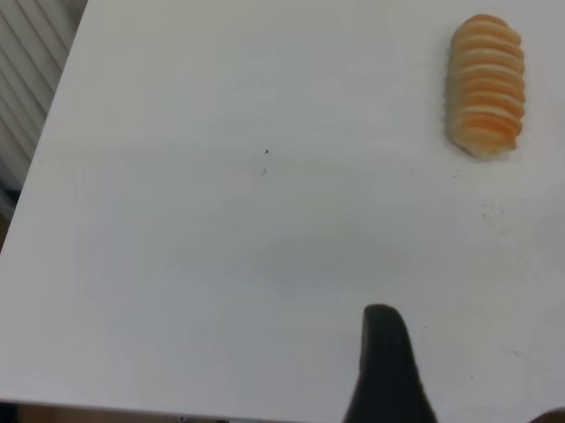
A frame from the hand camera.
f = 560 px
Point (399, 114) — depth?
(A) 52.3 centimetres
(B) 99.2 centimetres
(A)
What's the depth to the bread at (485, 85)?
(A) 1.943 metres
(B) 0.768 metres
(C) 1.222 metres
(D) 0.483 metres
(D)
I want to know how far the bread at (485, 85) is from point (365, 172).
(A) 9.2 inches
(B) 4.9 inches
(B)
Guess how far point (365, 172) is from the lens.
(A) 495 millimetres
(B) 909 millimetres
(A)
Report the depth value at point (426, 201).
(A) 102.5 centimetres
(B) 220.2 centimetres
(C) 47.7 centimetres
(C)
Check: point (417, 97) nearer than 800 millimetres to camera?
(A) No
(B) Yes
(B)
